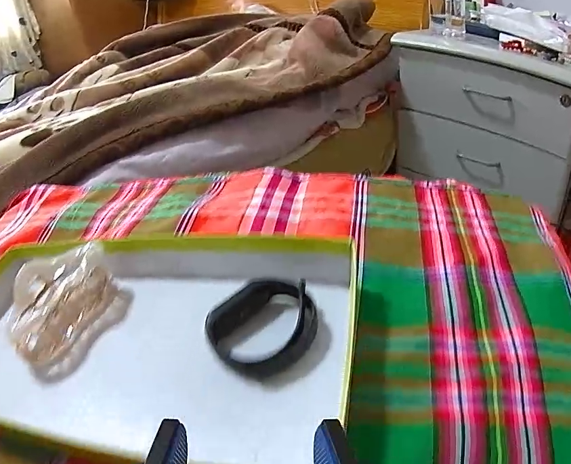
Input: Of the spot at (257,86) and the spot at (293,407), which lies nearer to the camera?
a. the spot at (293,407)
b. the spot at (257,86)
Output: a
Input: Of the spot at (474,28) and the spot at (94,420), which lies nearer to the camera?
a. the spot at (94,420)
b. the spot at (474,28)
Output: a
Input: Of the spot at (188,43) and the spot at (15,376), which lies nearer to the camera?
a. the spot at (15,376)
b. the spot at (188,43)
Output: a
Input: Camera-to-spot at (100,35) range?
a. 3446 mm
b. 1746 mm
Output: b
Input: What distance is there between the spot at (188,43) and the spot at (15,376)?
a. 2282 mm
b. 4048 mm
c. 1286 mm
Output: c
